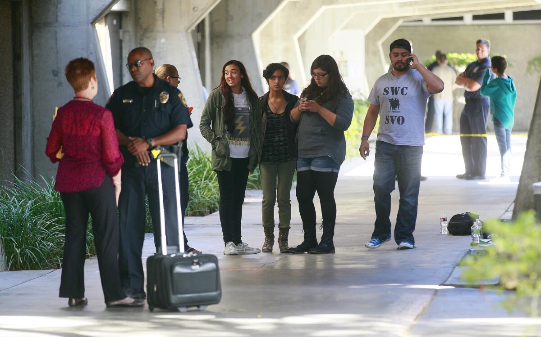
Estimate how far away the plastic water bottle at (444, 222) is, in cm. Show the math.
Endpoints: (443, 212), (444, 234)
Actual span ≈ 23.7 cm
Apparent span = sqrt((444 - 443)^2 + (234 - 212)^2) = 22 px
Focal length ≈ 1820 px
Depth = focal length * actual span / apparent span = 1820 * 23.7 / 22 = 1960.6 cm
